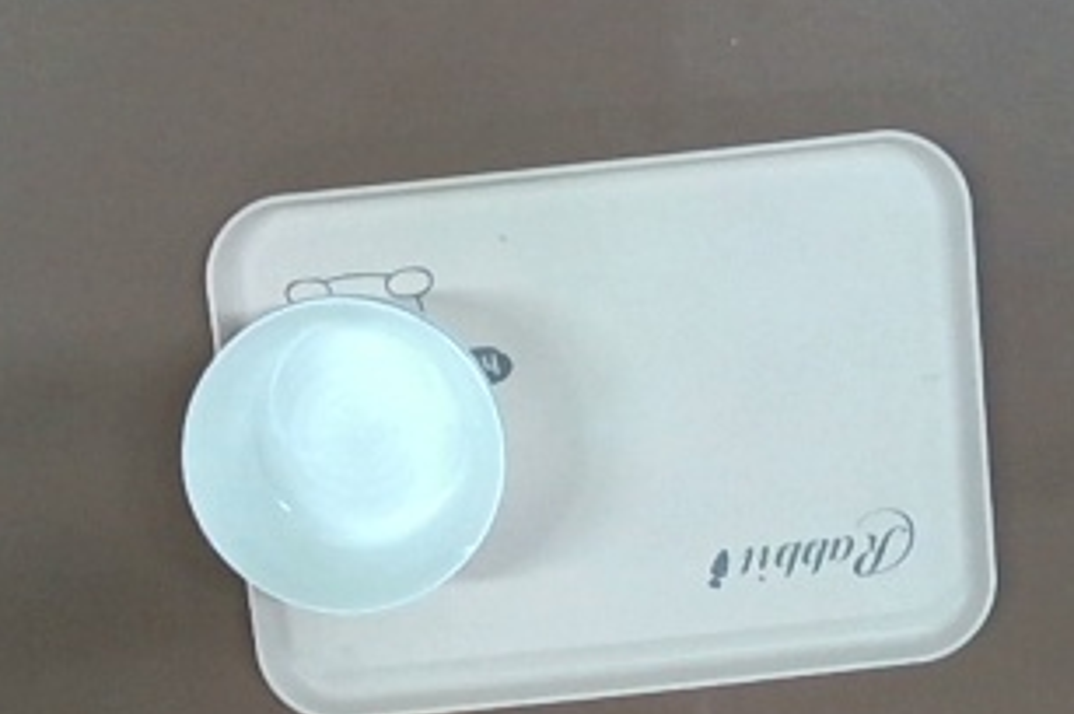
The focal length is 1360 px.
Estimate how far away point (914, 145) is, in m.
0.54
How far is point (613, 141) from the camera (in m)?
0.54
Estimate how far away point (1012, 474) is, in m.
0.56
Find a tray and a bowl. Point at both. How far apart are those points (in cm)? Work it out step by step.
Tray: at (774, 365), depth ≈ 55.0 cm
Bowl: at (344, 453), depth ≈ 54.0 cm
Gap in the image plane ≈ 17.6 cm
Depth gap = 55.0 - 54.0 = 1.0 cm
Total distance = √(gap in the image plane² + depth gap²) = √(17.6² + 1.0²) = 17.6 cm
